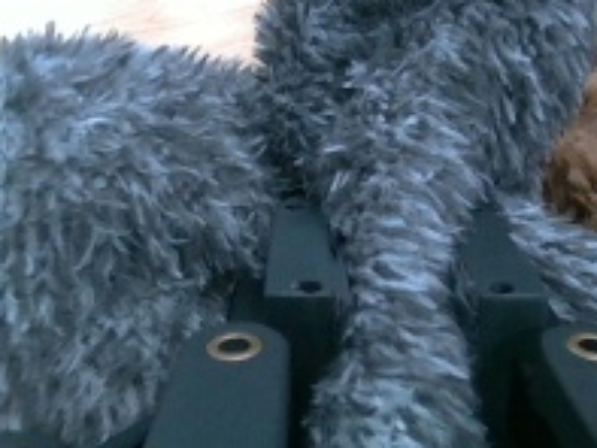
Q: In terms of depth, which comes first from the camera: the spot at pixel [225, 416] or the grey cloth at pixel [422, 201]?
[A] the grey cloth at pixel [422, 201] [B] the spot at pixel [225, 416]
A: B
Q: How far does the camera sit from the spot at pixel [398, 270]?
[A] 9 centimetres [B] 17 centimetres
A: A
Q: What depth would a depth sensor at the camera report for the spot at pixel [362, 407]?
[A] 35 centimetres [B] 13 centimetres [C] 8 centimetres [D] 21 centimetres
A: C
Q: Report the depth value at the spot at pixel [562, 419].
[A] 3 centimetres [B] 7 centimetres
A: B
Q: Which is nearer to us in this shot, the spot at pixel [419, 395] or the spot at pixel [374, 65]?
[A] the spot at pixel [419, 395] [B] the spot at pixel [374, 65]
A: A
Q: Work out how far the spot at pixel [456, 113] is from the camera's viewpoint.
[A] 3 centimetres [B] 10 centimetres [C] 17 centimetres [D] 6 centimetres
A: B
